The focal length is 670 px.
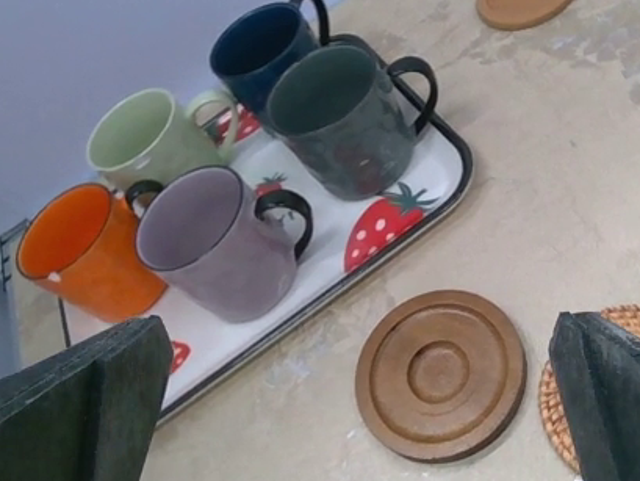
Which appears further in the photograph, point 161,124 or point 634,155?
point 161,124

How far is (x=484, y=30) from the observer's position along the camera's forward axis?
22.45 inches

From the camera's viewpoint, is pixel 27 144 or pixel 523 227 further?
pixel 27 144

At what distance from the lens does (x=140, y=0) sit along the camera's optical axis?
665 millimetres

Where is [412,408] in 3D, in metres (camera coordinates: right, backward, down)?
(0.057, -0.411, 0.102)

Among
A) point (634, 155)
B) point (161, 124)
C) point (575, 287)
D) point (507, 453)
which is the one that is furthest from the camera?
point (161, 124)

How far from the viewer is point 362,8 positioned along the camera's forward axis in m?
0.672

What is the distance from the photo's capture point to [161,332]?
6.03 inches

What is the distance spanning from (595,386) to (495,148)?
15.53 inches

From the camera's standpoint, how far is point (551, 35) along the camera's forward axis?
0.529 metres

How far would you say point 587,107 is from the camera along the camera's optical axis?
47.4 cm

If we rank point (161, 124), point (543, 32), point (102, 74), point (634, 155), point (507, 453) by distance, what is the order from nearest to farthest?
point (507, 453), point (634, 155), point (543, 32), point (161, 124), point (102, 74)

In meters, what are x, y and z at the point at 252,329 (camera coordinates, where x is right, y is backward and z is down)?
(-0.048, -0.510, 0.066)

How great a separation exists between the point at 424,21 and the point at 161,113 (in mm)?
252

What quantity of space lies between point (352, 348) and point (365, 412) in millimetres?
54

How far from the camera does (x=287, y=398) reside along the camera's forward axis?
46.9 cm

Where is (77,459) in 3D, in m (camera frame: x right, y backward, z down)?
(-0.038, -0.113, 0.035)

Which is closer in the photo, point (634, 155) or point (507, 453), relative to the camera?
point (507, 453)

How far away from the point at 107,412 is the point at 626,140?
418 millimetres

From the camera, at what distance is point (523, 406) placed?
0.385 meters

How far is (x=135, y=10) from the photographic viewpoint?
0.669 metres

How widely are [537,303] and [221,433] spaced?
233mm

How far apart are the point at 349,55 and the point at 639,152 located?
21.9cm
